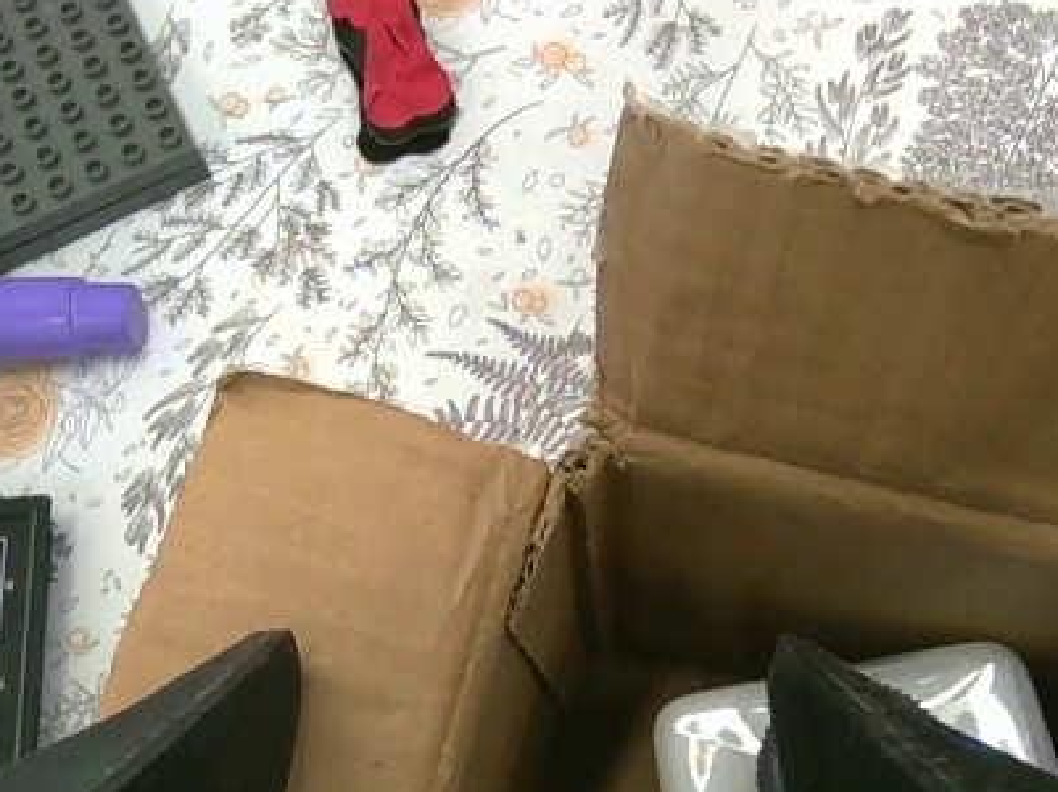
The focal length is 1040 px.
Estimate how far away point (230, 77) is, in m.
0.448
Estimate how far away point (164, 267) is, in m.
0.424
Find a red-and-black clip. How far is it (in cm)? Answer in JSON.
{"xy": [410, 109], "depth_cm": 41.7}
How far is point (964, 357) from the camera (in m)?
0.141
